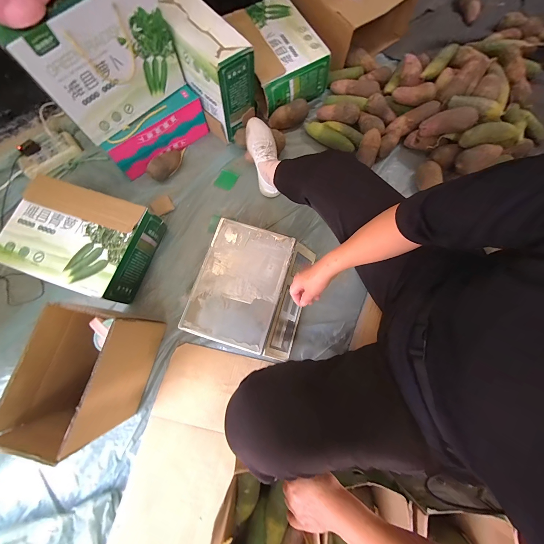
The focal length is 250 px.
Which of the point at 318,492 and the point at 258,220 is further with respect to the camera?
the point at 258,220

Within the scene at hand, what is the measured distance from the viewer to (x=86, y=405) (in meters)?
0.457

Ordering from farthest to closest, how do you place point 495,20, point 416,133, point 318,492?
point 495,20
point 416,133
point 318,492

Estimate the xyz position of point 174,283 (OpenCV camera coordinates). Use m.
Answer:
(-0.307, 0.037, 0.776)

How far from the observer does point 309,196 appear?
52.2 centimetres

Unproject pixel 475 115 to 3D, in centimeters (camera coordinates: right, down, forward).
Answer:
(65.6, -50.4, 79.3)

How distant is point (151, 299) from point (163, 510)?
547mm

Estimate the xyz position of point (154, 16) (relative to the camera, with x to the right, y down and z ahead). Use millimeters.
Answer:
(-298, -646, 623)

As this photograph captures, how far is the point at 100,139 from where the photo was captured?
732mm

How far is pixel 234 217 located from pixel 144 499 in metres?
0.831

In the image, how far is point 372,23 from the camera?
903 millimetres

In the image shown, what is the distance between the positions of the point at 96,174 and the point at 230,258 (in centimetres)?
63.3

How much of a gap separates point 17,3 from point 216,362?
886mm

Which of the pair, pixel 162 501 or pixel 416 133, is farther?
pixel 416 133

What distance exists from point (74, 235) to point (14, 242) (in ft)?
0.535

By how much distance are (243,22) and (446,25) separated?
3.009 ft

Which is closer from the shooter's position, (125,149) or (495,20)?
(125,149)

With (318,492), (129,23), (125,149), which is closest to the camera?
(318,492)

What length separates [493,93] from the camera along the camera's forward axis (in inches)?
31.78

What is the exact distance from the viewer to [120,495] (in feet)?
2.081

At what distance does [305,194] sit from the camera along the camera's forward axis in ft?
1.740

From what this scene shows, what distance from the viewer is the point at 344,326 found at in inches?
29.32

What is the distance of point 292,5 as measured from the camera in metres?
0.911
